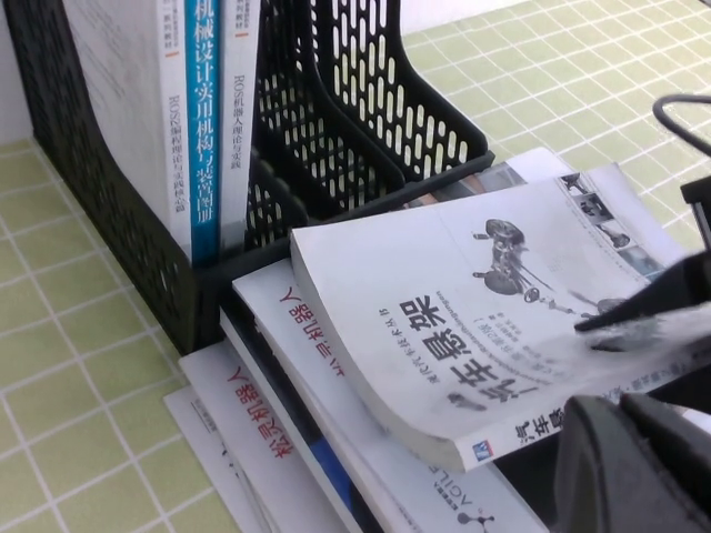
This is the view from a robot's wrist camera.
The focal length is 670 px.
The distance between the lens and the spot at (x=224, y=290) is 405 mm.
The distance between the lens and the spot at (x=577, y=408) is 109 mm.
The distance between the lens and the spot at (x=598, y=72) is 785 mm.
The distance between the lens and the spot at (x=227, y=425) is 411 mm.
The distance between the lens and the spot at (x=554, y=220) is 474 mm.
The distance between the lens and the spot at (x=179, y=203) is 392 mm.
